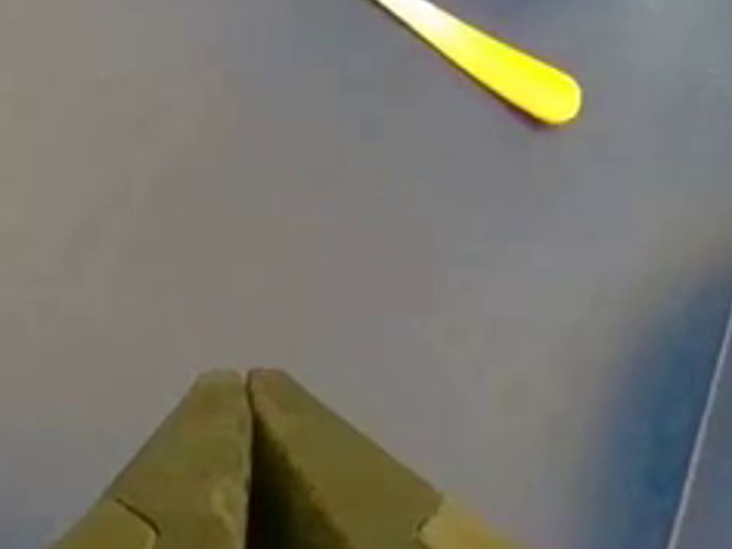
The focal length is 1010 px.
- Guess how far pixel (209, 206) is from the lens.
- The scene depth at pixel (209, 206) is 23.2 cm.
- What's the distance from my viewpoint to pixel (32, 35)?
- From where the picture was taken, pixel (32, 35) is about 22.2 cm away.
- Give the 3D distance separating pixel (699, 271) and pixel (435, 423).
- Straight-line distance, pixel (699, 271) to pixel (435, 423): 9.5 cm.
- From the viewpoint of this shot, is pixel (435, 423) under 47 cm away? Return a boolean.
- true
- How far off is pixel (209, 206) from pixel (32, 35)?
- distance from pixel (32, 35) to pixel (209, 206) is roughly 5.7 cm
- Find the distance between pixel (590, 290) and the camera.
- The picture puts pixel (590, 290) at a depth of 27.7 cm.
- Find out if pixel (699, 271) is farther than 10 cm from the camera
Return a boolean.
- true
